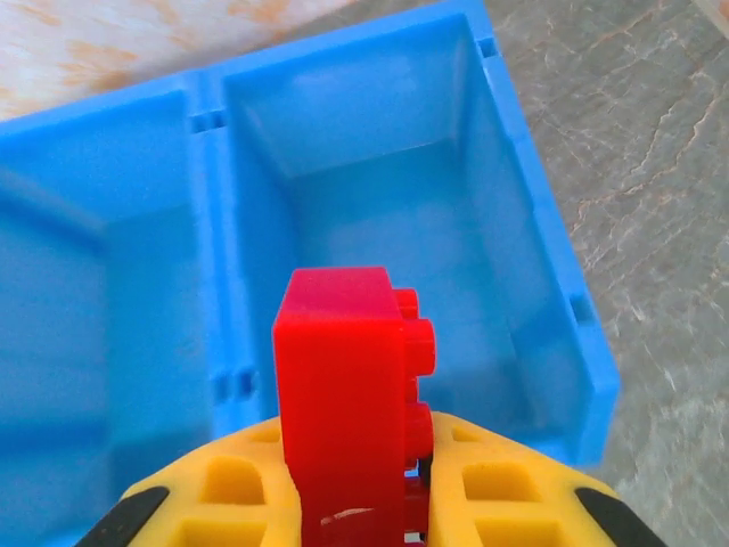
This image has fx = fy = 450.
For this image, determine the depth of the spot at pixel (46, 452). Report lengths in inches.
10.3 in.
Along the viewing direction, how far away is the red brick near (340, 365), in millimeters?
64 mm.
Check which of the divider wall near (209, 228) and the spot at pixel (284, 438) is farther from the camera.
The divider wall near (209, 228).
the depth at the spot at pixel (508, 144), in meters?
0.208 m.
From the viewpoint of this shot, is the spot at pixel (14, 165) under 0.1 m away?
No.
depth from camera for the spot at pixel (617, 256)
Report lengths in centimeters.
29.3 cm.
